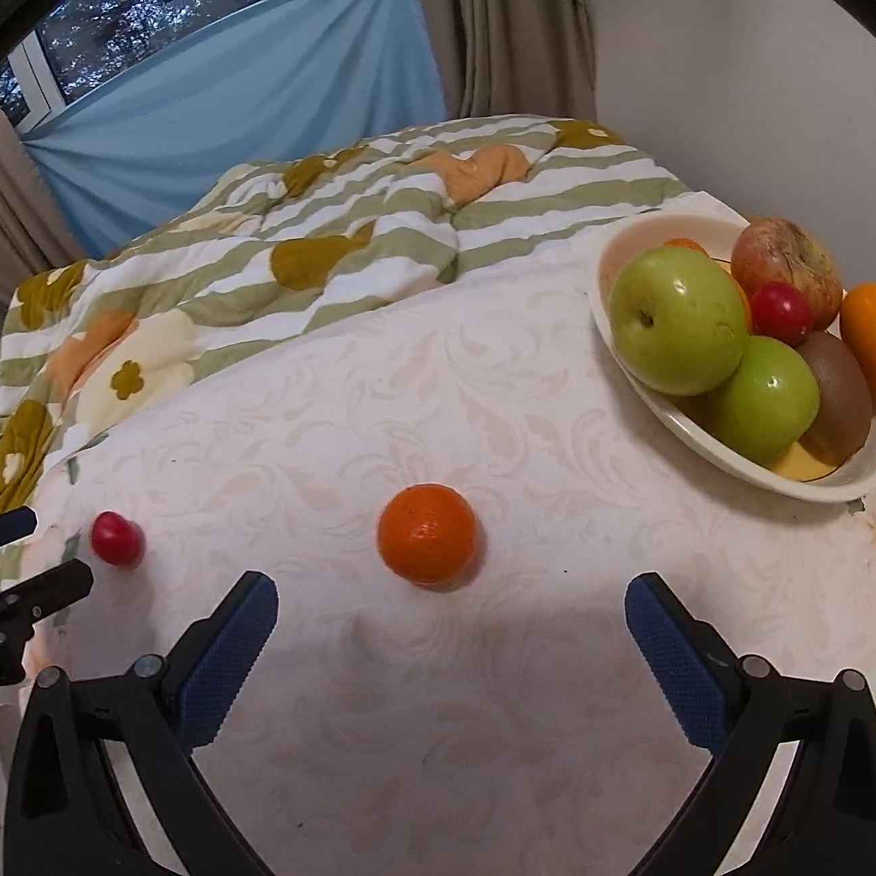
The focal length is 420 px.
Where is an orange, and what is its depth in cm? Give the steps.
Location: (427, 530)
Edge pixels: (427, 483), (427, 584)
Size in the image = 584 - 483 = 101 px
True size: about 3.6 cm
Distance from the camera = focal length * true size / size in the image = 420 * 3.6 / 101 = 15.0 cm
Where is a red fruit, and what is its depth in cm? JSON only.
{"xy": [116, 540], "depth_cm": 17.1}
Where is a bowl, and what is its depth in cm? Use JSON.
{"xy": [641, 235], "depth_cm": 20.0}
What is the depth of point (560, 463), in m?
0.17
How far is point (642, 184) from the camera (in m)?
0.56
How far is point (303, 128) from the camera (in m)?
0.93
